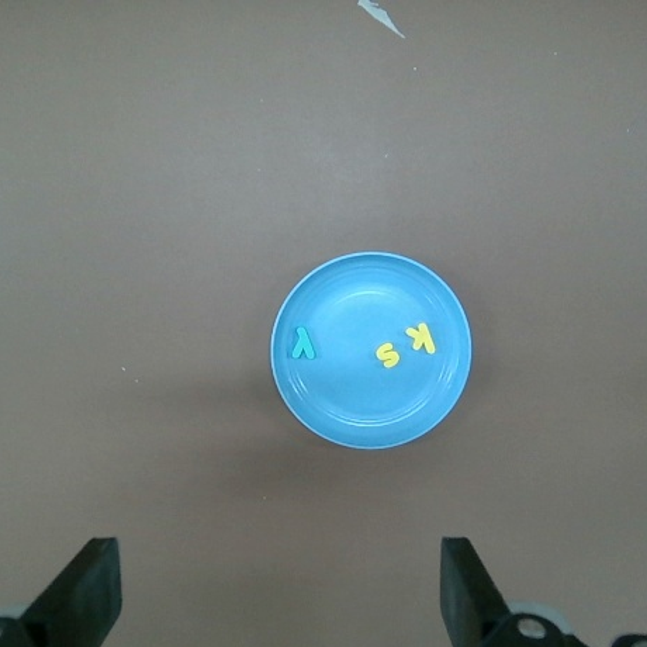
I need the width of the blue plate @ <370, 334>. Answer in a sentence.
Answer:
To fit around the blue plate @ <370, 334>, the fingers should spread 19.5 cm.
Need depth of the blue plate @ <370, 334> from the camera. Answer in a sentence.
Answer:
Relative to the camera, the blue plate @ <370, 334> sits at a depth of 55.3 cm.
